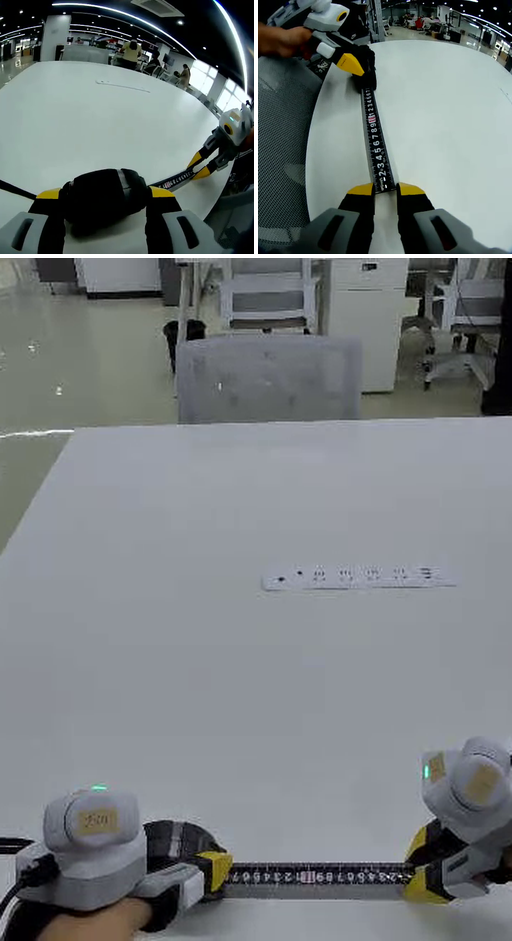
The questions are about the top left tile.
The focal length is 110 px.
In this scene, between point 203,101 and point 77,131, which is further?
point 203,101

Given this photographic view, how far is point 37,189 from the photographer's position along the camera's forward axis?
0.330 feet

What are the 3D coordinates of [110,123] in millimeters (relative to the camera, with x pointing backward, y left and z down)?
(-265, 40, -7)

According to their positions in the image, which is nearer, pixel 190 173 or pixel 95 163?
pixel 95 163

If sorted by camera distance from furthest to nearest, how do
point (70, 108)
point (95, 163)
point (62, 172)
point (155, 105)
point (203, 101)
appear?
point (203, 101) > point (155, 105) > point (70, 108) > point (95, 163) > point (62, 172)

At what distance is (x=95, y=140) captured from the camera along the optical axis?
21.2 centimetres

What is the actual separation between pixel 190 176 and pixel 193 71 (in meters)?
6.538

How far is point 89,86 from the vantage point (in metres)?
0.404

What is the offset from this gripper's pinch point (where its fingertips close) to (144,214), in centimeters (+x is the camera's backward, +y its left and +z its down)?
(-2.1, -4.6, 6.6)

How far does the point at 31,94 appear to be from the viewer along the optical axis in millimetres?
253

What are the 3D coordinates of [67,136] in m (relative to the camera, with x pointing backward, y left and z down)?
(-0.192, 0.113, 0.018)

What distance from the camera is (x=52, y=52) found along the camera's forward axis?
358.3 centimetres

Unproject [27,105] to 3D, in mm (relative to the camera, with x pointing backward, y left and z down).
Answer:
(-213, 266, -67)

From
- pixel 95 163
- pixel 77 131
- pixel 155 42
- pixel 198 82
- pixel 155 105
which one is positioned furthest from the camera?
pixel 155 42

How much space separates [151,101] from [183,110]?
0.243 m

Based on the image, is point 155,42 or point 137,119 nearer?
point 137,119

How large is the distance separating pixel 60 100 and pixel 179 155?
36.0 centimetres

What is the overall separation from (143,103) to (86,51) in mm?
899

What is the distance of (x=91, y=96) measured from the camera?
343 millimetres

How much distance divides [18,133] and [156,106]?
1.577 ft

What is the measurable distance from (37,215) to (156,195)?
0.097m

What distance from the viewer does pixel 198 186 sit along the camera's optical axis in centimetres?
20.8

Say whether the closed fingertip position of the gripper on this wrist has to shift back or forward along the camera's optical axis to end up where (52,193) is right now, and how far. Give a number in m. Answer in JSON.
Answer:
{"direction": "back", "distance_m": 0.043}

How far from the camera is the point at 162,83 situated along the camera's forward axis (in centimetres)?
110.1

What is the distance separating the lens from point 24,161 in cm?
11.8

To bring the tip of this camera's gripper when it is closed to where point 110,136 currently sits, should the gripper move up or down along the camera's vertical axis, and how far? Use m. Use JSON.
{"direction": "up", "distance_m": 0.045}

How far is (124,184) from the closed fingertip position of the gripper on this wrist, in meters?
0.043
